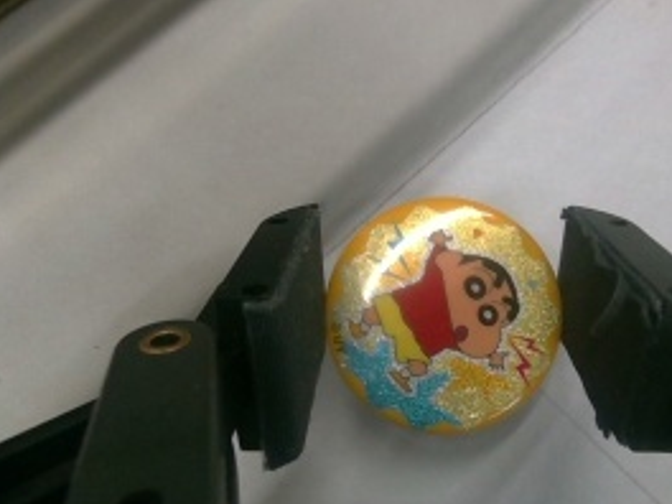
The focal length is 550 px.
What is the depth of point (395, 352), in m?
0.09
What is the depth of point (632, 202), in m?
0.13
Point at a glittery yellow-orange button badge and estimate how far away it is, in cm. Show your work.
Pixel: (444, 306)
Endpoints: (442, 199), (442, 431)
Span in the image = 431 - 199 = 232 px
Actual span: about 3.9 cm
Distance = focal length * actual span / span in the image = 550 * 3.9 / 232 = 9.2 cm
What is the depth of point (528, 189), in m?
0.13
